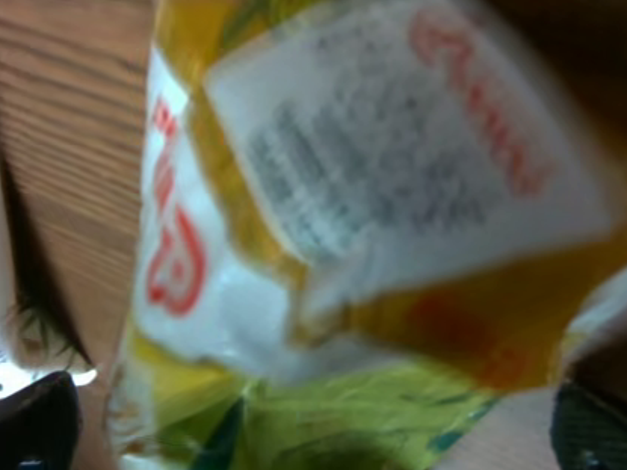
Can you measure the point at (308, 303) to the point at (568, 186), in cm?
About 3.4 cm.

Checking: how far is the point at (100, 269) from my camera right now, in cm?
About 16.1 cm.

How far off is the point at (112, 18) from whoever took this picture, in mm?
About 97 mm.

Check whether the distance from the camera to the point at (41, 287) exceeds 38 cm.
No.

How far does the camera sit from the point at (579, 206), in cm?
About 5.7 cm.

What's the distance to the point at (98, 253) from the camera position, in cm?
About 15.6 cm.

